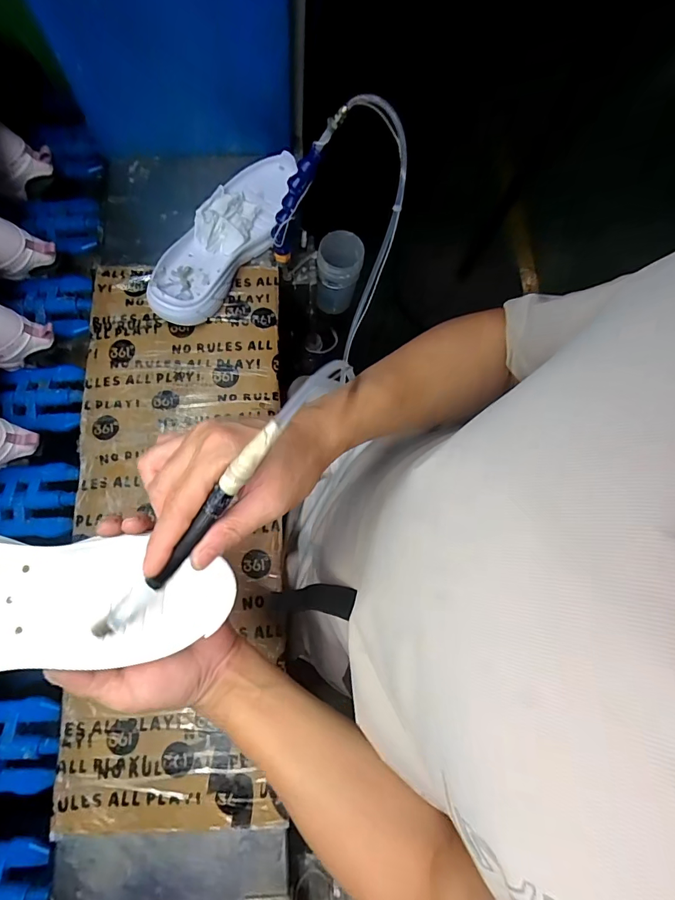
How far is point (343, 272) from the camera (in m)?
0.663
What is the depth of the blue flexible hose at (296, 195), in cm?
52.0
